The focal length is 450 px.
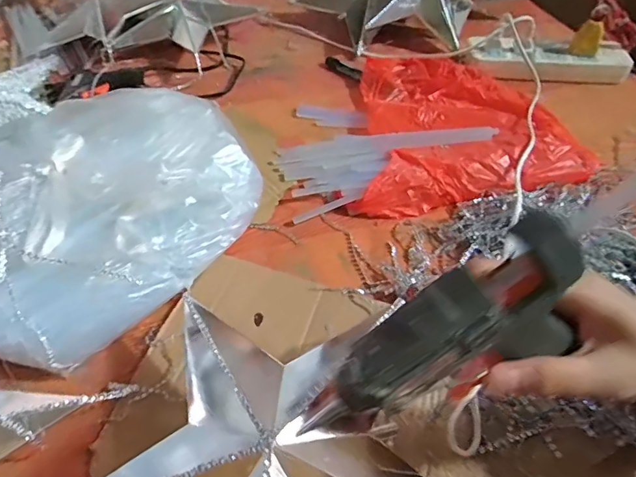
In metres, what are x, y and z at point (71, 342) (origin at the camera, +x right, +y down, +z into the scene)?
(-0.197, 0.083, 0.349)

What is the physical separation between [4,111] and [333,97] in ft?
1.426

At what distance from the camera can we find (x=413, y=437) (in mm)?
342

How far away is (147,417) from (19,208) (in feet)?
0.674

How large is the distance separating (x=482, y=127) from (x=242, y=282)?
1.208 feet

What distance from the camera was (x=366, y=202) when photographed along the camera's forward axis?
49.4cm

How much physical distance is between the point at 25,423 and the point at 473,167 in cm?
48.8

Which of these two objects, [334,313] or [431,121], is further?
[431,121]

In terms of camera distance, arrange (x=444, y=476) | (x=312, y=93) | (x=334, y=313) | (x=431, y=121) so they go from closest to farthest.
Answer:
1. (x=444, y=476)
2. (x=334, y=313)
3. (x=431, y=121)
4. (x=312, y=93)

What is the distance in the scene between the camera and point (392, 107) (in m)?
0.600

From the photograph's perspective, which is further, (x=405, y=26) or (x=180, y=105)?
(x=405, y=26)

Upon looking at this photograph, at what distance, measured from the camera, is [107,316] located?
0.361 metres

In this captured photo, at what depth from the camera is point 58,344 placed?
1.131 ft

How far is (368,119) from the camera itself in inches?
23.95

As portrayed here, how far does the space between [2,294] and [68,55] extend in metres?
0.518

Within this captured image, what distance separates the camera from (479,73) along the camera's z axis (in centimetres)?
68.6

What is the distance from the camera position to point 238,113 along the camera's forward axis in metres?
0.605

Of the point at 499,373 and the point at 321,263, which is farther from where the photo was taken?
the point at 321,263

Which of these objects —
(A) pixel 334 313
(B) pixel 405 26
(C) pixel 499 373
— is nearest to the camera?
(C) pixel 499 373

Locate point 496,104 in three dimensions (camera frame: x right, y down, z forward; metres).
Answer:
(0.241, -0.183, 0.622)

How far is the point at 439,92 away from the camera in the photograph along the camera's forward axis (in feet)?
2.070

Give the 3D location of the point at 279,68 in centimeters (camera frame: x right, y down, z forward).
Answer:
(-6.4, -27.2, 70.9)

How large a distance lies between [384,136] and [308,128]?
0.346ft
